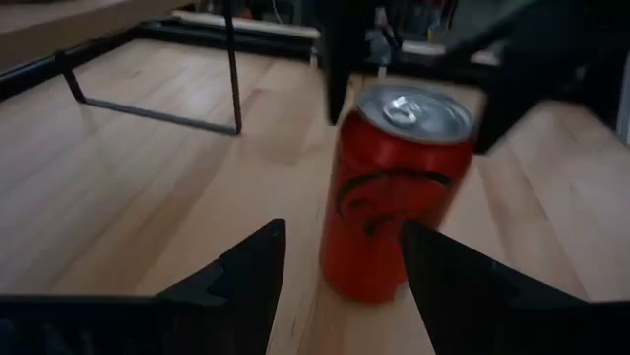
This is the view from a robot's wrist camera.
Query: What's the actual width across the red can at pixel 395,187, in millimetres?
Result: 54 mm
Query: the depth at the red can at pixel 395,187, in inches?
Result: 5.4 in
